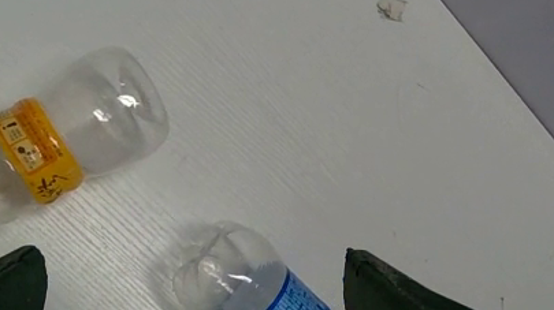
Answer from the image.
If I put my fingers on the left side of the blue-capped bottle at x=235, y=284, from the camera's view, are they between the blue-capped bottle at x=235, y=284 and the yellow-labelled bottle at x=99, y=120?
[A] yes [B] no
[A]

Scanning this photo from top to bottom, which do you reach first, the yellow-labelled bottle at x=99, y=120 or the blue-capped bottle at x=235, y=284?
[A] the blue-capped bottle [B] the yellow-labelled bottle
[B]

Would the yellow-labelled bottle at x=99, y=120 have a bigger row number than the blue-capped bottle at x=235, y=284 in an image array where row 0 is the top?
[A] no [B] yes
[A]

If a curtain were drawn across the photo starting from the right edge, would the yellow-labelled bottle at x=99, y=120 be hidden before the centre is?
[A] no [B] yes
[A]

